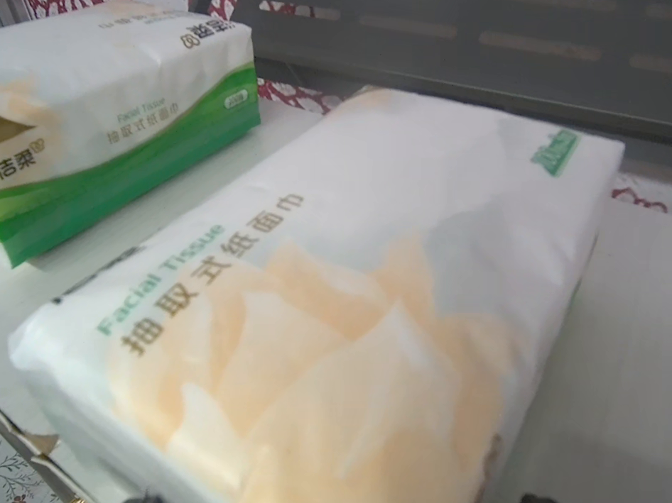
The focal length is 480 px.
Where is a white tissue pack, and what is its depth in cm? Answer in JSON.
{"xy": [28, 122], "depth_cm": 16.1}
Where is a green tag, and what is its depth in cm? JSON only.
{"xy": [554, 152], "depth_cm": 13.9}
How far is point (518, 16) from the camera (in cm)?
31.1
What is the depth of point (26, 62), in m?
0.174
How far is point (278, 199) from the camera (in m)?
0.122
